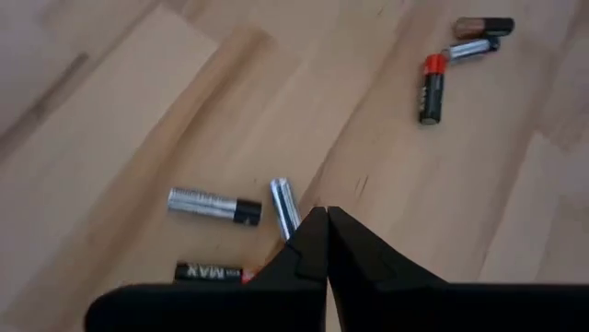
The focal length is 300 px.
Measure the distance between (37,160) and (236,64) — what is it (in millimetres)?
115

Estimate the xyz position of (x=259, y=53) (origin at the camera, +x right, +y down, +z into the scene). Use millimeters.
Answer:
(-23, -72, 185)

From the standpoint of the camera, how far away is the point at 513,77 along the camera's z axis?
0.243m

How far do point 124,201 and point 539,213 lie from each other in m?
0.292

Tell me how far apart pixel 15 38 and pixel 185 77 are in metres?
0.083

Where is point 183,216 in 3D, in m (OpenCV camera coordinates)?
(-0.061, 0.026, 0.161)

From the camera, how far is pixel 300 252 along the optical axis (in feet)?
0.229

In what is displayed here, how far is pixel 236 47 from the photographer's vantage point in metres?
0.181

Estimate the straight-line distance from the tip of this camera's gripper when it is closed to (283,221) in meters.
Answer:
0.060

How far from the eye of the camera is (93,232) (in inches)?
5.85

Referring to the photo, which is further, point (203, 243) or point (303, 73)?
point (303, 73)

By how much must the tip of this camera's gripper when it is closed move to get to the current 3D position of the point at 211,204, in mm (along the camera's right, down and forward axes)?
(-55, -1, 46)

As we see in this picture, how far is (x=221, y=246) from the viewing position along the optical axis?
0.164 metres

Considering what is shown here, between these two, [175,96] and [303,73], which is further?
[303,73]

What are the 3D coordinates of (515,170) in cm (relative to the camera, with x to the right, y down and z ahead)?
(17.1, 0.1, 23.0)

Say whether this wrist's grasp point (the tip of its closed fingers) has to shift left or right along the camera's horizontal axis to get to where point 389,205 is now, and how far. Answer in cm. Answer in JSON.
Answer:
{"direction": "right", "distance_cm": 5.1}

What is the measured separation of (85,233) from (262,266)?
92 mm

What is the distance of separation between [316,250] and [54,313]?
0.482 feet

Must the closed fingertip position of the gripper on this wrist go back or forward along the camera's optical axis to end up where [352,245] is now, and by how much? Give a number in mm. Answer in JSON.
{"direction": "back", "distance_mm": 36}

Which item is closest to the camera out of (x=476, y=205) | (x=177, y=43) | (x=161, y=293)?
(x=161, y=293)

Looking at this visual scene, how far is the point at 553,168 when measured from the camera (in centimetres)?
24.2

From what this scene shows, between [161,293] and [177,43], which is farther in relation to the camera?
[177,43]

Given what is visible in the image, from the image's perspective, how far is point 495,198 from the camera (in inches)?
8.70

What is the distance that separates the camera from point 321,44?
0.198 m

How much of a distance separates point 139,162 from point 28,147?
0.167 ft

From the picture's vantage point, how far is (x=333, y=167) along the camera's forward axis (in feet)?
0.619

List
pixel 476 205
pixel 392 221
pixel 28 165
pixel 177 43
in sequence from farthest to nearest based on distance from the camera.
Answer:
pixel 476 205 → pixel 392 221 → pixel 177 43 → pixel 28 165
